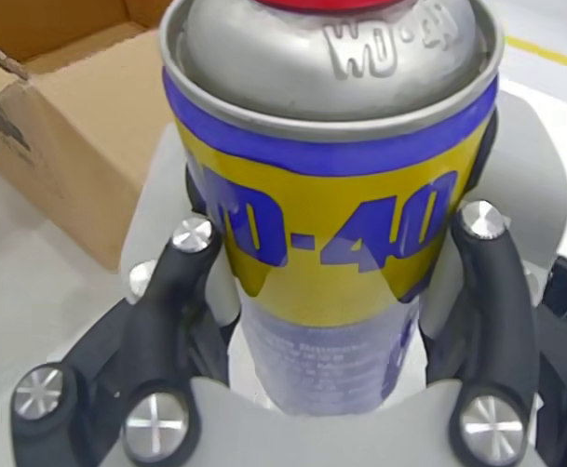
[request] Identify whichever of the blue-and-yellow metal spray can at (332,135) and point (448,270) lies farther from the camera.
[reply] Point (448,270), I'd say.
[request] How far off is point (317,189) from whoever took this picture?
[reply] Somewhere near 7 cm.
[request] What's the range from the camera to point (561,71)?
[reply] Point (561,71) sits about 161 cm away.
